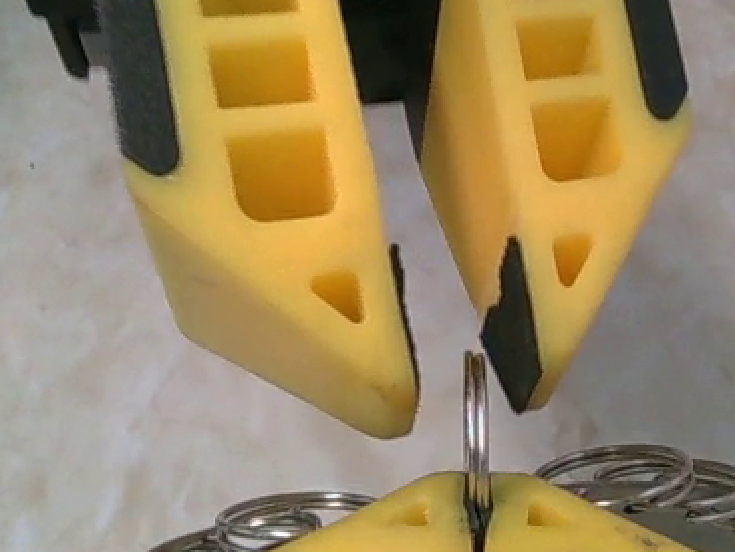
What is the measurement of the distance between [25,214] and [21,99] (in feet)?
0.285

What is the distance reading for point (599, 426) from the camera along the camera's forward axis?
296 millimetres

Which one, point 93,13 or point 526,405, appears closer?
point 526,405

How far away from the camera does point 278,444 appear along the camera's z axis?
0.289 m

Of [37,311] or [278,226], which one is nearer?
[278,226]

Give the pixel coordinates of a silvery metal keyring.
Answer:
(476, 422)

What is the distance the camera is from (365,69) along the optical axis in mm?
146

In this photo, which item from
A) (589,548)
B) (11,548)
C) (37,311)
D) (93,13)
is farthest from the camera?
(37,311)

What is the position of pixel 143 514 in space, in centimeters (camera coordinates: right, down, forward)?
(-7.0, 7.6, 27.1)

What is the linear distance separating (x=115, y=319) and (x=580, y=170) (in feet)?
0.839

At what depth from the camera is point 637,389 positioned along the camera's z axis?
12.12 inches

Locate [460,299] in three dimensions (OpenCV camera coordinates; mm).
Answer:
(40, 10, 337)

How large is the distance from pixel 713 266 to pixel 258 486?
0.736 feet

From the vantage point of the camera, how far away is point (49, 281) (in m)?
0.336

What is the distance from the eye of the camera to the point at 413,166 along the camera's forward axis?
395 mm

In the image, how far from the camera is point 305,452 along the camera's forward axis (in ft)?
0.941

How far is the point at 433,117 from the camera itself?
0.422 feet

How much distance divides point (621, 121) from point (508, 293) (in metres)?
0.025
